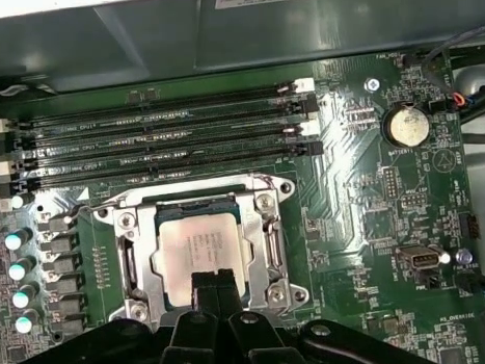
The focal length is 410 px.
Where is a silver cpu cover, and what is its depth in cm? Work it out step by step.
Location: (205, 242)
Edges: (121, 262), (282, 241)
Size in the image = √((282 - 121)² + (262 - 241)²) = 162 px
True size ≈ 8.1 cm
Distance = focal length · true size / size in the image = 410 · 8.1 / 162 = 20.5 cm
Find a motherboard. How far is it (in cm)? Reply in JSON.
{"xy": [61, 214], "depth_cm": 20.9}
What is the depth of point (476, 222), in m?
0.21
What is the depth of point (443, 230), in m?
0.21
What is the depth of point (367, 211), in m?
0.21
